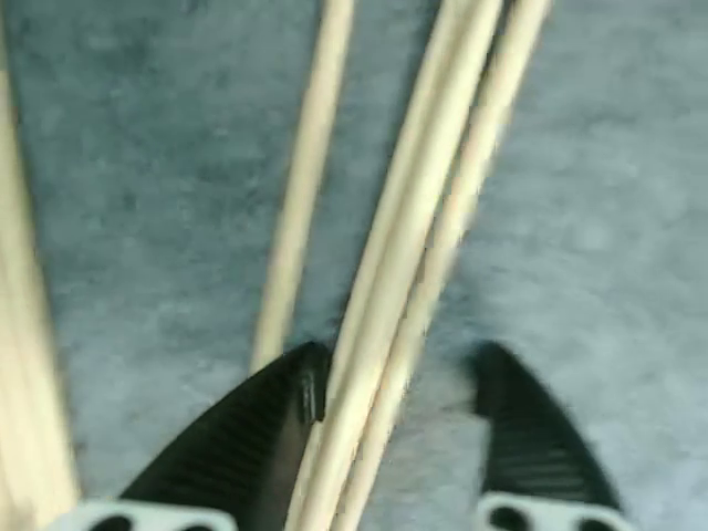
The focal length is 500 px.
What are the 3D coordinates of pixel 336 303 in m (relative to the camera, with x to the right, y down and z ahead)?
(-0.008, 0.010, 0.137)

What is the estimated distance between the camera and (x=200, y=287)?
0.135m

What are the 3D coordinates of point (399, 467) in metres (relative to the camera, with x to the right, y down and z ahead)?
(0.010, 0.060, 0.150)

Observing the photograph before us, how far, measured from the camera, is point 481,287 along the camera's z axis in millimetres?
127

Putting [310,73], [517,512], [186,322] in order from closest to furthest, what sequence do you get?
[517,512]
[310,73]
[186,322]

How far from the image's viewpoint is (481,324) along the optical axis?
13.1 centimetres

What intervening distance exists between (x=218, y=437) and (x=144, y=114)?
7.6 centimetres

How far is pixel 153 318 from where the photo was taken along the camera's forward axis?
139 millimetres

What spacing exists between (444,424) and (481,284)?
0.045 metres

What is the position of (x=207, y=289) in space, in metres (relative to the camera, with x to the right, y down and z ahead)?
(-0.043, 0.006, 0.135)

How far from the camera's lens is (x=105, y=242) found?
0.131 m

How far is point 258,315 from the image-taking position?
0.454 feet

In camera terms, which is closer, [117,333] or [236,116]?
[236,116]

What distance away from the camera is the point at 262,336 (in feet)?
0.462

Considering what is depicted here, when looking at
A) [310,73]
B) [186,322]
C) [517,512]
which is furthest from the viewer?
[186,322]

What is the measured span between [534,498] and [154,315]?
4.18 inches

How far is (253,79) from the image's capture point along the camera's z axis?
11.5 cm

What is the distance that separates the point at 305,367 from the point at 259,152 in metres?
0.053

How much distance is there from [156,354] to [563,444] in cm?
10.9

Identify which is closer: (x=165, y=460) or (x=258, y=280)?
(x=165, y=460)

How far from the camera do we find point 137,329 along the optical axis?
0.140 metres

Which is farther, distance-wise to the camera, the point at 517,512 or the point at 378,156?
the point at 378,156

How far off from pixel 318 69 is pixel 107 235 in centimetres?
6.9
